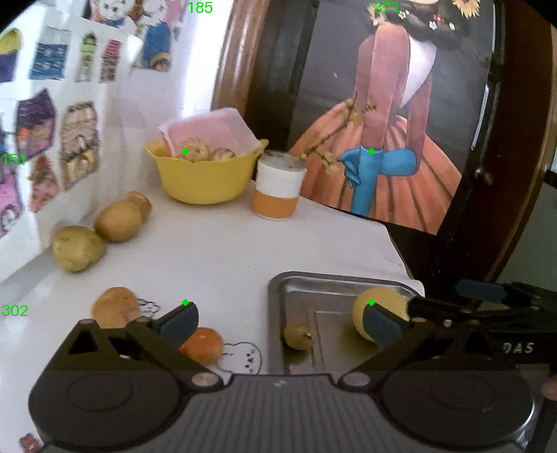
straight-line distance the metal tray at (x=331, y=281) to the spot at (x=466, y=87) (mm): 801
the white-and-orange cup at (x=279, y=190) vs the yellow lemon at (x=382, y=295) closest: yellow lemon
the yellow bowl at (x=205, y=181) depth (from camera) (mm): 380
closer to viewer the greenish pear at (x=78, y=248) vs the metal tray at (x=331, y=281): greenish pear
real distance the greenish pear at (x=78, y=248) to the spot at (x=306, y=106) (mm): 662
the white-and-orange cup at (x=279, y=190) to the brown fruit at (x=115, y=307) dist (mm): 307
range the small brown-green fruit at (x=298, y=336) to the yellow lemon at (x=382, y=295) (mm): 94
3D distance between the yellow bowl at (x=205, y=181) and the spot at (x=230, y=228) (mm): 83
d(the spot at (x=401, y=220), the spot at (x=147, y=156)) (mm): 771
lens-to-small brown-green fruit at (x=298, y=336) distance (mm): 213
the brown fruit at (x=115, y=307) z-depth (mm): 173
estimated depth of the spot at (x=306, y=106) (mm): 663
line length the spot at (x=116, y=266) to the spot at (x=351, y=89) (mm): 706
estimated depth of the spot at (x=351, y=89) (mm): 623
